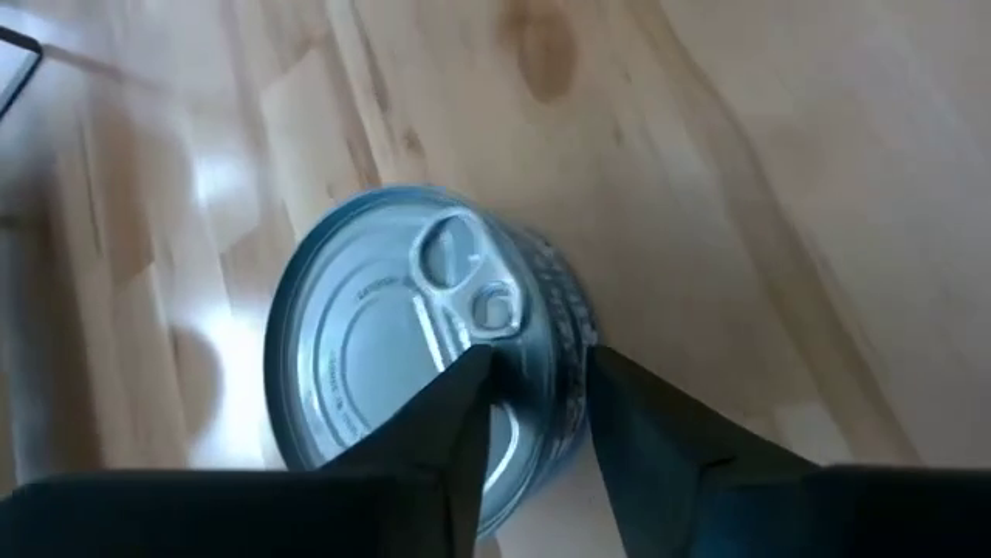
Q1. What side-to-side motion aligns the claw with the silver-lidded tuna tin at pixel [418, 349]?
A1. The TCP must translate sideways to align with the silver-lidded tuna tin at pixel [418, 349], by 0.028 meters to the left.

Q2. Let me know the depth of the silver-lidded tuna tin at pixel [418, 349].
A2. From the viewpoint of this photo, the silver-lidded tuna tin at pixel [418, 349] is 0.115 meters away.

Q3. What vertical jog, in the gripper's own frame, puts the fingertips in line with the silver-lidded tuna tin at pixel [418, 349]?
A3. In end-effector coordinates, the vertical delta from the gripper's pointing axis to the silver-lidded tuna tin at pixel [418, 349] is 0.002 meters up.

